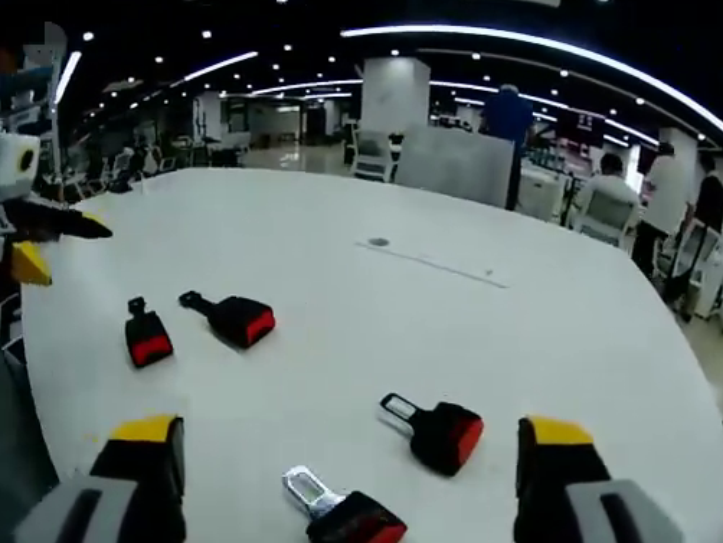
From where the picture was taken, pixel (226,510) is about 12.8 cm away.
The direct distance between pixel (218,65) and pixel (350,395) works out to 610.9 cm.
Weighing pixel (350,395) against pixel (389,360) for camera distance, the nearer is pixel (350,395).
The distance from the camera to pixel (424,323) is 30.4 cm.
